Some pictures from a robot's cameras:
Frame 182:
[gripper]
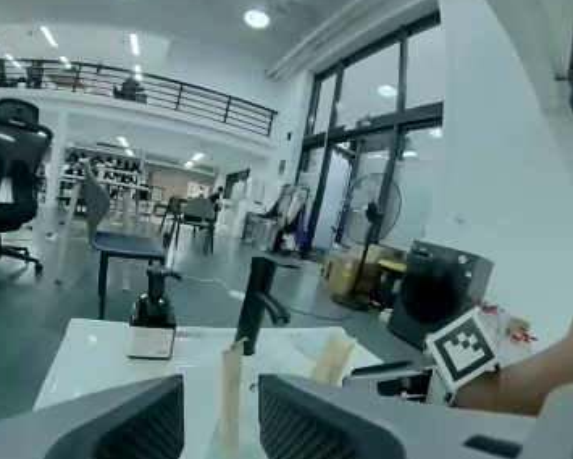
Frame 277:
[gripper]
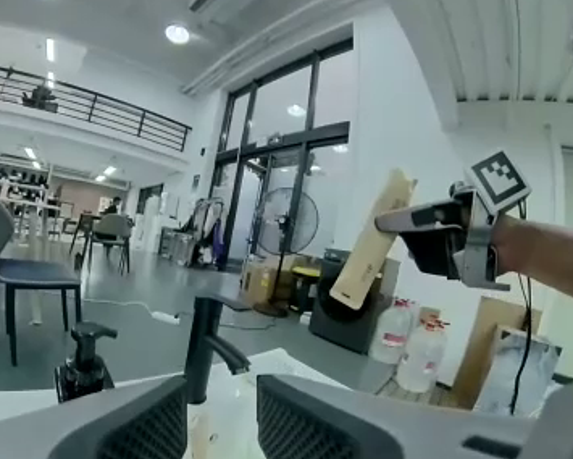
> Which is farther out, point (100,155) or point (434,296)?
point (100,155)
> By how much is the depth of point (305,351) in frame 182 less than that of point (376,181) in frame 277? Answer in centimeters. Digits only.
247.9
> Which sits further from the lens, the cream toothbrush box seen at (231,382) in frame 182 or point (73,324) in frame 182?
point (73,324) in frame 182
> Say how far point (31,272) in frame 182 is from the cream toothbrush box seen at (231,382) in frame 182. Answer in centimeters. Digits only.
188.6
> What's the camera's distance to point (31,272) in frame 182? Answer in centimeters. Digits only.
107.3
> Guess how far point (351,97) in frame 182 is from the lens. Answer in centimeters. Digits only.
461.2
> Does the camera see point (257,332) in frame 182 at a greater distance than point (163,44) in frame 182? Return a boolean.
False
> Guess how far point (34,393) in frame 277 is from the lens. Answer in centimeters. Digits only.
16.2
